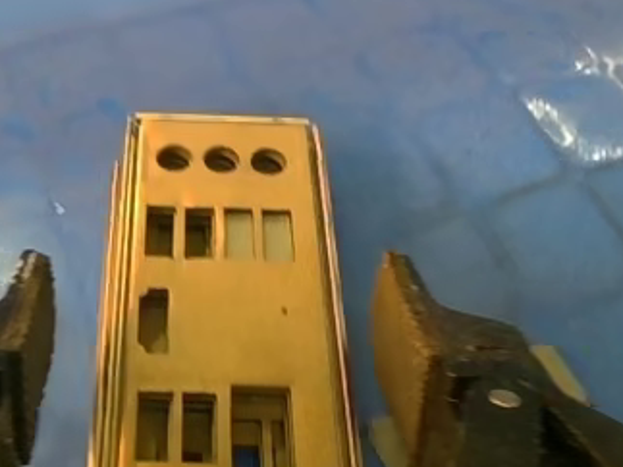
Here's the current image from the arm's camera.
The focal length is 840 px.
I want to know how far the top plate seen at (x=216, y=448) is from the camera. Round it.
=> 14 cm
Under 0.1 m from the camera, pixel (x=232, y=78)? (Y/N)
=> N
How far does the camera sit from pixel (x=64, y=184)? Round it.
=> 20 cm
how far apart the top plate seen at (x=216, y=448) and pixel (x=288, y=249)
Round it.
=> 5 cm
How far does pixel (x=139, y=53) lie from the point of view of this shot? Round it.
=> 23 cm
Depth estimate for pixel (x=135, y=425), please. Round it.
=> 14 cm
